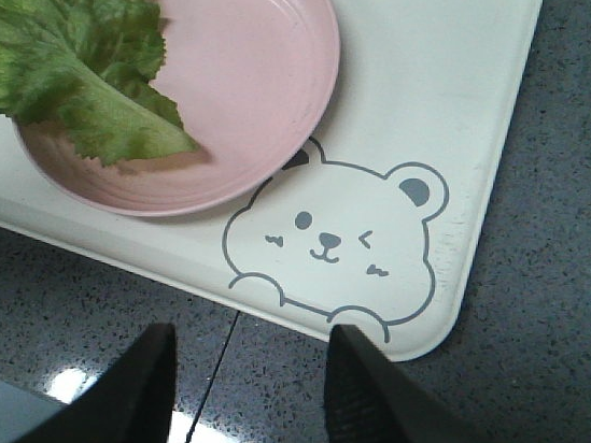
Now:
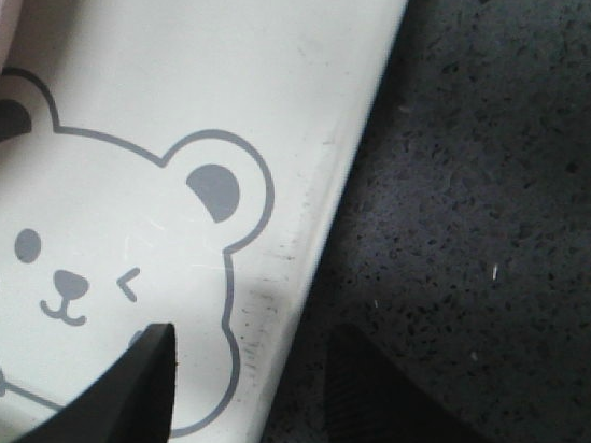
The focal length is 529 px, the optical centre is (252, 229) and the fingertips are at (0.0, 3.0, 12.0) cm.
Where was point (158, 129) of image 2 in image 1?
[382, 161]
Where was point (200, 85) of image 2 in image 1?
[405, 141]
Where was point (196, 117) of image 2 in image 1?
[403, 156]
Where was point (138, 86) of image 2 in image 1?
[370, 142]
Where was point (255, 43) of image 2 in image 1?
[434, 123]
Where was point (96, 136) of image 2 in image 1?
[346, 165]
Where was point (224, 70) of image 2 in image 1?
[418, 135]
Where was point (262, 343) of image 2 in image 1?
[449, 268]
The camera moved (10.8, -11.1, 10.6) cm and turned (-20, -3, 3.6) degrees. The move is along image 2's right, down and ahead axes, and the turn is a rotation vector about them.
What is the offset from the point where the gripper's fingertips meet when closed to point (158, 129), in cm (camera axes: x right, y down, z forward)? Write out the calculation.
Same point in image 1: (382, 161)
Lens distortion: small
Corrected for the turn = (382, 161) rotated by (20, 3, -3.6) degrees = (418, -58)
Disparity in x = 418 - 158 = 260 px
Pixels from centre = 418 - 252 = 166 px
Depth = (focal length * move right - pixels from centre * move ahead) / disparity = (529 * 10.8 - 166 * 10.6) / 260 = (5713.2 - 1759.6) / 260 = 3953.6 / 260 = 15.2 cm
Right of the camera = (x - centre x) * depth / focal length = (158 - 252) * 15.2 / 529 = -2.7 cm
Down from the camera = (y - centre y) * depth / focal length = (129 - 229) * 15.2 / 529 = -2.9 cm
Offset = (right, down, depth) - fingertips = (-2.7, -2.9, 15.2) - (0.0, 3.0, 12.0) = (-2.7, -5.9, 3.2) cm
Between the fingers? no
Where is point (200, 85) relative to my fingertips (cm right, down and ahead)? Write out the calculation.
Same point in image 1: (405, 141)
Lens distortion: small
Corrected for the turn = (405, 141) rotated by (20, 3, -3.6) degrees = (446, -86)
Disparity in x = 446 - 200 = 246 px
Pixels from centre = 446 - 252 = 194 px
Depth = (focal length * move right - pixels from centre * move ahead) / disparity = (529 * 10.8 - 194 * 10.6) / 246 = (5713.2 - 2056.4) / 246 = 3656.8 / 246 = 14.9 cm
Right of the camera = (x - centre x) * depth / focal length = (200 - 252) * 14.9 / 529 = -1.5 cm
Down from the camera = (y - centre y) * depth / focal length = (85 - 229) * 14.9 / 529 = -4.1 cm
Offset = (right, down, depth) - fingertips = (-1.5, -4.1, 14.9) - (0.0, 3.0, 12.0) = (-1.5, -7.1, 2.9) cm
Between the fingers? no
